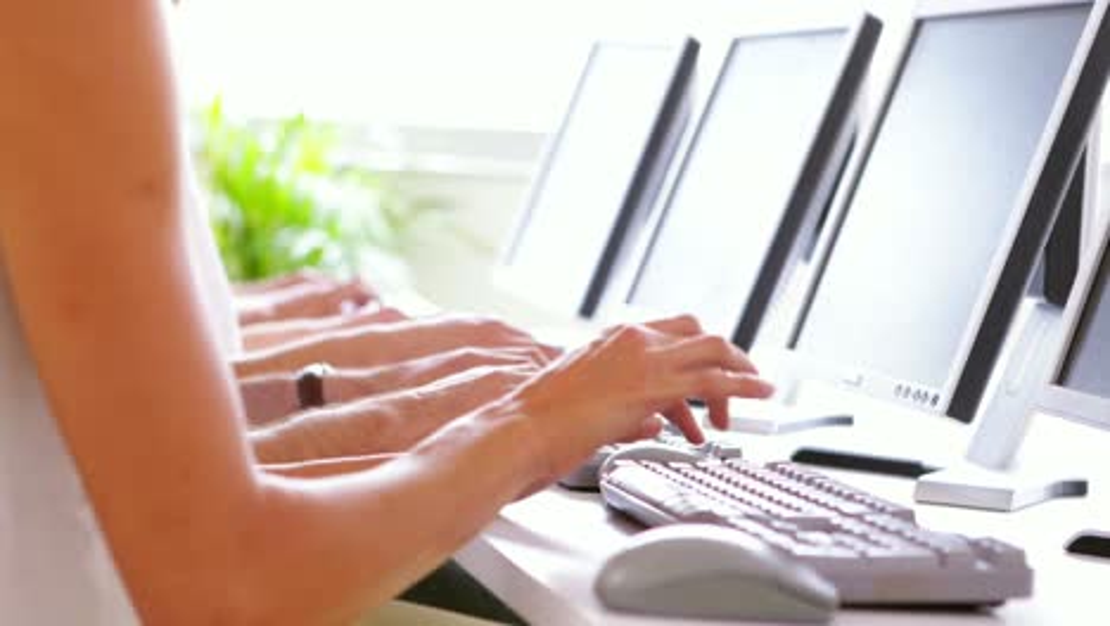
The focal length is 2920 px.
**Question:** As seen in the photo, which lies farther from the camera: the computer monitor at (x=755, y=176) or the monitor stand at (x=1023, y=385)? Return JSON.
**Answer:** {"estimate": "computer monitor"}

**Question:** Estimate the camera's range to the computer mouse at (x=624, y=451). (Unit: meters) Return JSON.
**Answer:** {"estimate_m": 2.30}

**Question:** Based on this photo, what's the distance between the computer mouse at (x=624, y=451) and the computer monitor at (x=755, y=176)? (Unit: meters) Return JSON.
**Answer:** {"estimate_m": 0.79}

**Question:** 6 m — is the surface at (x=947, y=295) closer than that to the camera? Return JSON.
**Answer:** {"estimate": true}

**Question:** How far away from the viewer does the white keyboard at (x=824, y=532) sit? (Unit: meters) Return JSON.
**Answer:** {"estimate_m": 1.99}

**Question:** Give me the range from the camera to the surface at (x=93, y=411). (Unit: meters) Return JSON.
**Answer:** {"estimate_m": 1.84}

